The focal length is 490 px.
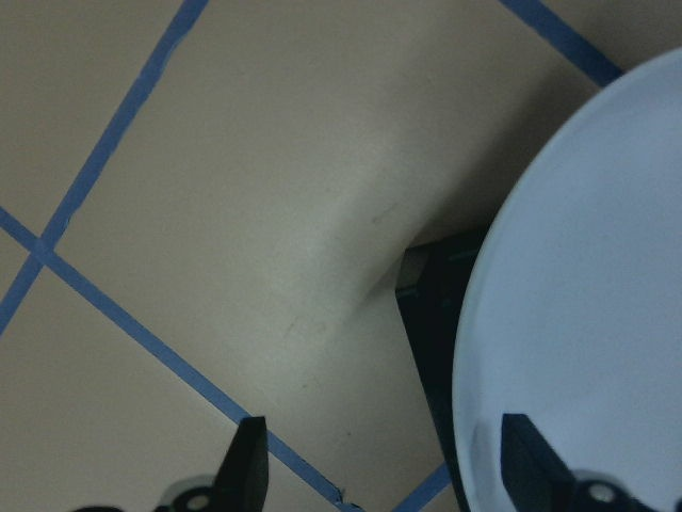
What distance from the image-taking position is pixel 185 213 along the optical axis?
0.806 feet

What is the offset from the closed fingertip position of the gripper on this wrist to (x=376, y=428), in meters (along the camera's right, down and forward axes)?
(0.004, 0.030, 0.092)

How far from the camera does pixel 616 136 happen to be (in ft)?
0.557

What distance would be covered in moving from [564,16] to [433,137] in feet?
0.230

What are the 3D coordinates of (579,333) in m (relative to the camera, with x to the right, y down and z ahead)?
(0.093, 0.030, 0.196)

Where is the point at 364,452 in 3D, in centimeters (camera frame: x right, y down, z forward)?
(1.1, 10.1, 25.7)

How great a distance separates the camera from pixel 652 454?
0.663 ft

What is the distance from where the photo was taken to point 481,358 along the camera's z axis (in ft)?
0.585

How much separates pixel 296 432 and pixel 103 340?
0.116 m

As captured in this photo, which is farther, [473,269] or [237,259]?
[237,259]

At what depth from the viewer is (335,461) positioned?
26.1 cm

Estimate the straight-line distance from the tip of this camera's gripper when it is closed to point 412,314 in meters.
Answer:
0.041

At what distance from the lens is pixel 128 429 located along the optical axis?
0.907 ft

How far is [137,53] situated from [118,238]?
91mm

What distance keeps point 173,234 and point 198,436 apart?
0.112 metres

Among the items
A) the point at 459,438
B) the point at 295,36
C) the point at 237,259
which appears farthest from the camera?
the point at 237,259

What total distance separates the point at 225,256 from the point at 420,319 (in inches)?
4.55

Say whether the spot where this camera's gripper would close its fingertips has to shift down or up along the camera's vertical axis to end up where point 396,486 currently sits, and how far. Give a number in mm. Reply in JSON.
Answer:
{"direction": "down", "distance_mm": 62}

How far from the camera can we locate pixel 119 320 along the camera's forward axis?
0.865 feet

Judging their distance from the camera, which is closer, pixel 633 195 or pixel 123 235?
pixel 633 195

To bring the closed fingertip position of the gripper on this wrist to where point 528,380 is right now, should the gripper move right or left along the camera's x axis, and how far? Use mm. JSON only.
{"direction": "right", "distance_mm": 59}

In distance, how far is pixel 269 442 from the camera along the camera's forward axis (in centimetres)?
26.3

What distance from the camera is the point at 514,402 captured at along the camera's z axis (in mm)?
189

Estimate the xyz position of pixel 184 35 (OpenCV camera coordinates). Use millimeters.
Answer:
(-73, -103, 228)

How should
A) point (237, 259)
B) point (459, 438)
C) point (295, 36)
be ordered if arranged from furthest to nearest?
point (237, 259), point (295, 36), point (459, 438)

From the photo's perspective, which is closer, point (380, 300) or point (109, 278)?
point (380, 300)

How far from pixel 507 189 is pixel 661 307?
0.077 meters
